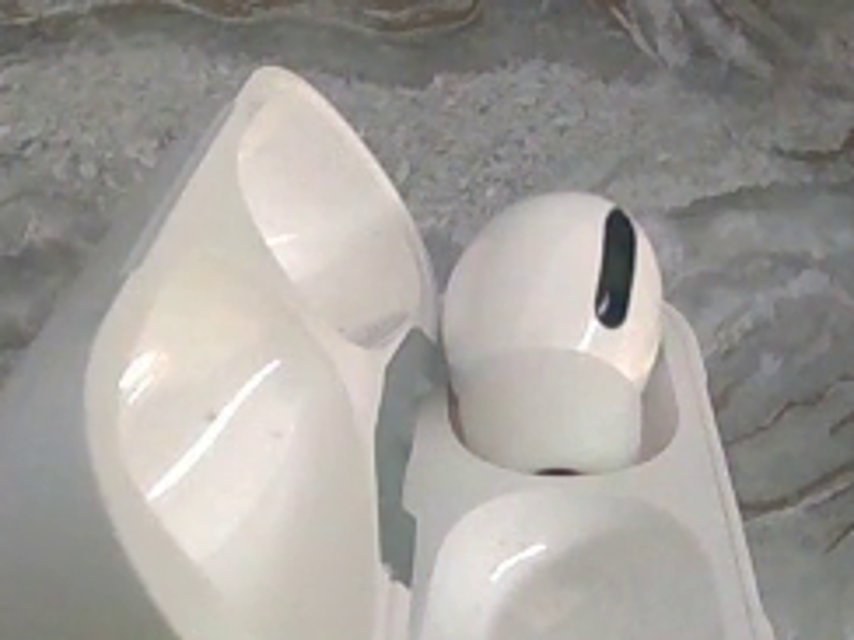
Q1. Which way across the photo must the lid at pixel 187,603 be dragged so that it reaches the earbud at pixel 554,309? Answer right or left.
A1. right

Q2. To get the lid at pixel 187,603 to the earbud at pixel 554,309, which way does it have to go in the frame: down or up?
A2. up

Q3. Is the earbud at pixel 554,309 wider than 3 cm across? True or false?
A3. False

